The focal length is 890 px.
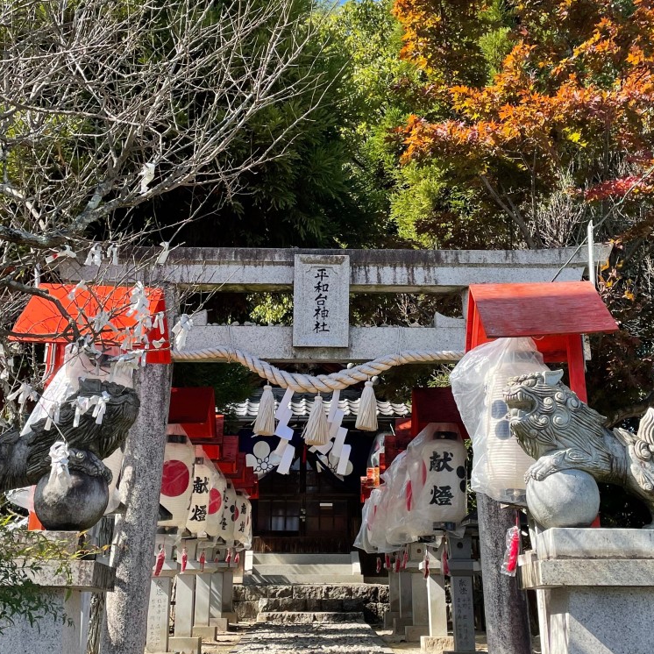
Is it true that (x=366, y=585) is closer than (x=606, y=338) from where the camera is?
No

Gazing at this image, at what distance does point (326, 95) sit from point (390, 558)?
10.2 m

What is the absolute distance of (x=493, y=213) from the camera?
12679mm

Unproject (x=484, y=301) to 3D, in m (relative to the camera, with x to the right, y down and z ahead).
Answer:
(1.38, -0.23, 7.79)

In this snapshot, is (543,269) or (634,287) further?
(634,287)

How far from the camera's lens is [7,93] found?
17.5 ft

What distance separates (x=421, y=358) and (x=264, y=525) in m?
17.5

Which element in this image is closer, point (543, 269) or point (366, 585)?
point (543, 269)

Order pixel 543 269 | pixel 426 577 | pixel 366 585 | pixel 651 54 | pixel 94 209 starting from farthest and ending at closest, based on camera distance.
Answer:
1. pixel 366 585
2. pixel 426 577
3. pixel 651 54
4. pixel 543 269
5. pixel 94 209

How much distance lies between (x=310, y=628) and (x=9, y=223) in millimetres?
12118

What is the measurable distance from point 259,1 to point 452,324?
16.9 ft

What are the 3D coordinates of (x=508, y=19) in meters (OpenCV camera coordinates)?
(3.40, -5.78, 16.60)

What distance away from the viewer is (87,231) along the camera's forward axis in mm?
11176

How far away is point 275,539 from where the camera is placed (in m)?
24.9

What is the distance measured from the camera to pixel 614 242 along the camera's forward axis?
32.5 feet

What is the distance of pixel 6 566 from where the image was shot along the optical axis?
14.8ft

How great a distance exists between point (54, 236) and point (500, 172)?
27.7 ft

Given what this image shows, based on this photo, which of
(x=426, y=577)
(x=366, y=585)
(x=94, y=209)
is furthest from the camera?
(x=366, y=585)

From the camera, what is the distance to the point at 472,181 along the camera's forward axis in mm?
11758

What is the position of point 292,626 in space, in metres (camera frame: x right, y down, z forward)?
(-0.74, 6.39, 19.16)

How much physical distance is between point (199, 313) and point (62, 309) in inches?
154

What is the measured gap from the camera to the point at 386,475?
41.5ft

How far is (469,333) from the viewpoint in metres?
8.50
